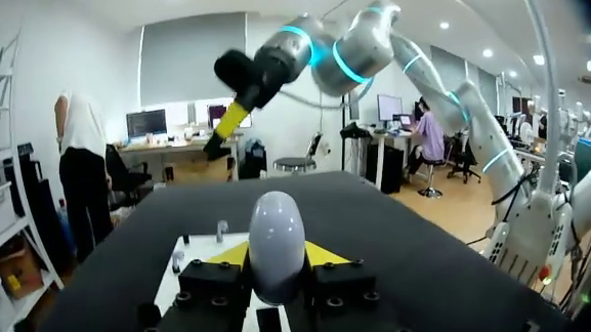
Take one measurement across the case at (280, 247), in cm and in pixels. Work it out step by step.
Physical size ~ 2.6 cm
Endpoints: (249, 249), (305, 246)
Size in pixels = sqrt((305 - 249)**2 + (249 - 246)**2) = 56 px
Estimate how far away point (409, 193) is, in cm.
223.3
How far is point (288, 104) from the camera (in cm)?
286.7
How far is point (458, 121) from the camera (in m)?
0.46
